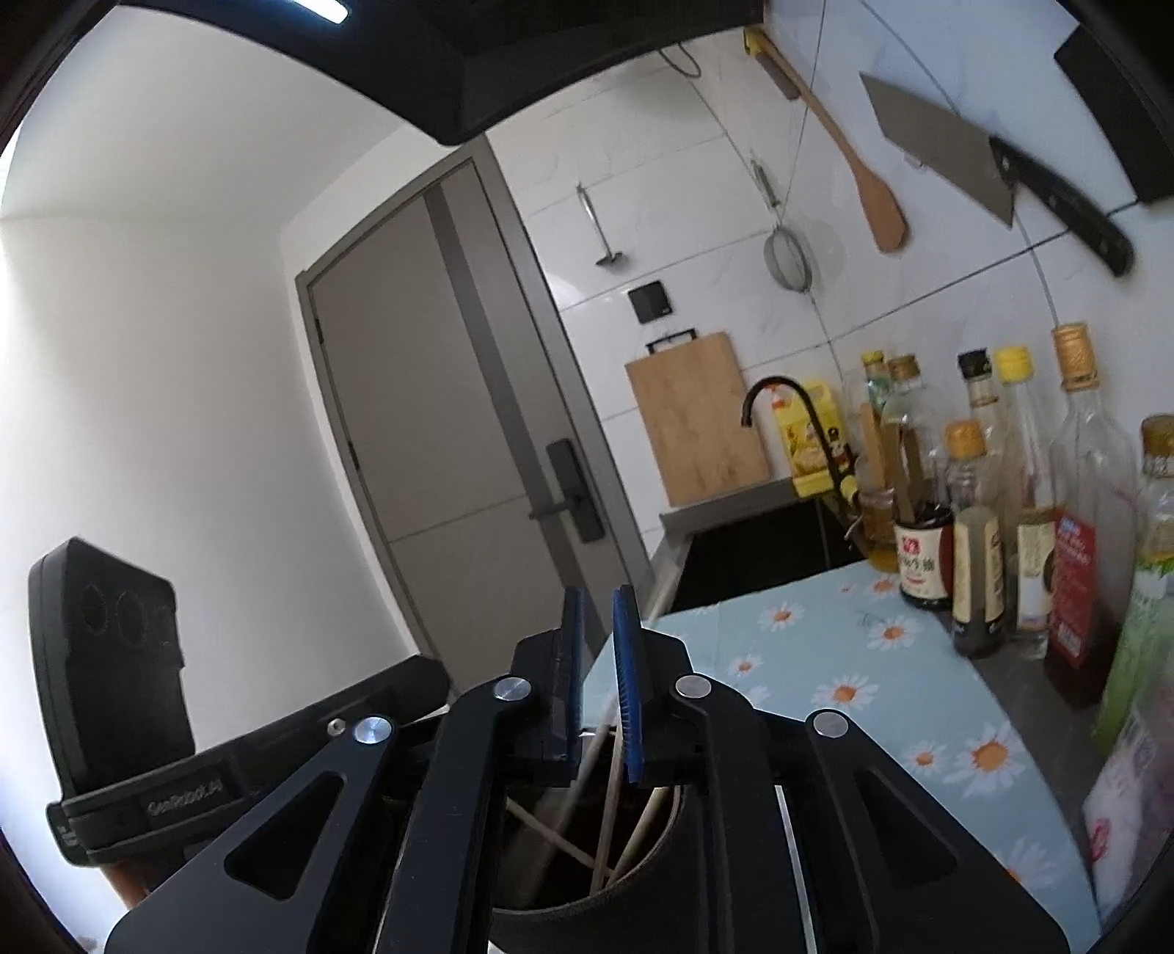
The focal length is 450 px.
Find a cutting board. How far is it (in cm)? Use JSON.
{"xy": [690, 389], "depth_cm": 101.9}
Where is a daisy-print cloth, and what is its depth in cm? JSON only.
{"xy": [829, 641], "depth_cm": 41.0}
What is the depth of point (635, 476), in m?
1.130
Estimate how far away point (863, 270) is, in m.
0.521
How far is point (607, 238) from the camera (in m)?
1.015
